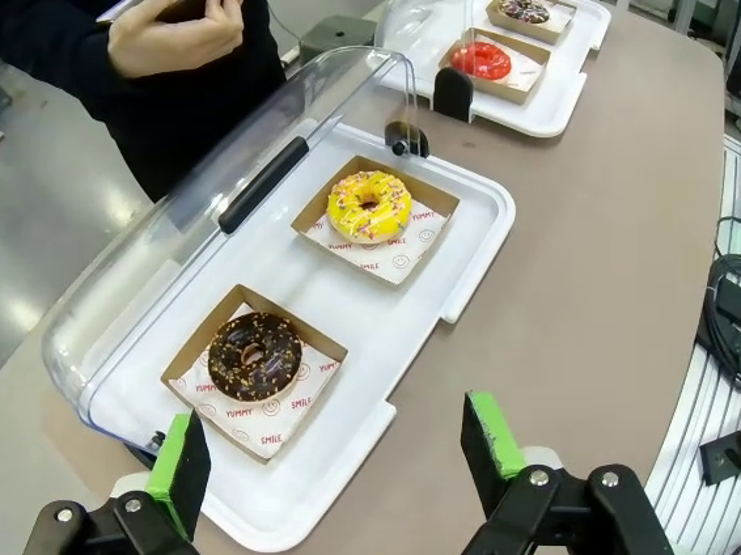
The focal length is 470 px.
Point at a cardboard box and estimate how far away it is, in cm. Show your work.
Position in the image: (390, 261)
Edges: (321, 187), (432, 246)
Span in pixels = √((432 − 321)² + (246 − 187)²) = 126 px
Actual span ≈ 14.3 cm
Depth = focal length × actual span ÷ span in pixels = 470 × 14.3 ÷ 126 = 53.3 cm
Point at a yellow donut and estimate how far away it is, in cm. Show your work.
Position in the image: (369, 203)
Edges: (327, 207), (410, 207)
Span in pixels = 410 − 327 = 83 px
Actual span ≈ 9.1 cm
Depth = focal length × actual span ÷ span in pixels = 470 × 9.1 ÷ 83 = 51.5 cm
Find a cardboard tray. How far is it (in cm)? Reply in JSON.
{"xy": [536, 53], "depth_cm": 63.8}
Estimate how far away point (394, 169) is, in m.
0.538
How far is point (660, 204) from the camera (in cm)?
49.2
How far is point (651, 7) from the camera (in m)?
1.982
